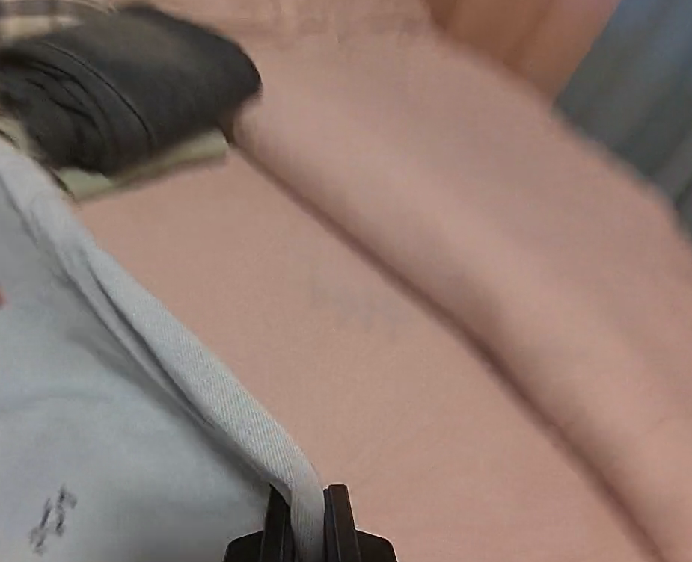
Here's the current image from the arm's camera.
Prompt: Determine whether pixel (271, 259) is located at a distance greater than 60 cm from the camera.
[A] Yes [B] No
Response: B

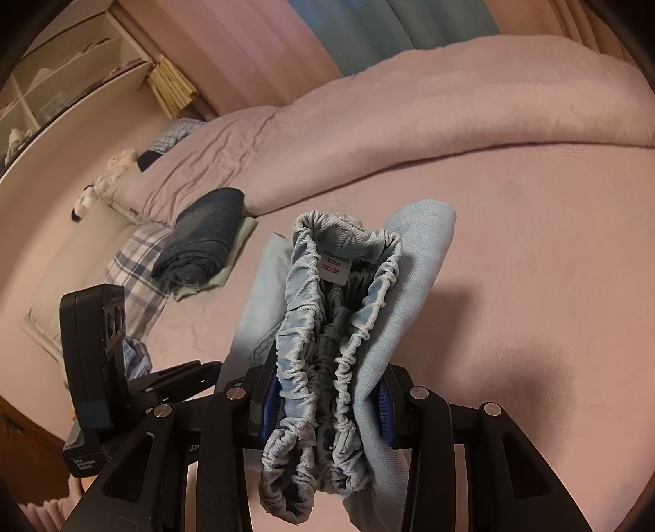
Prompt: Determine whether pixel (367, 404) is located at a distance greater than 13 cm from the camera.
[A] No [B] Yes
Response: A

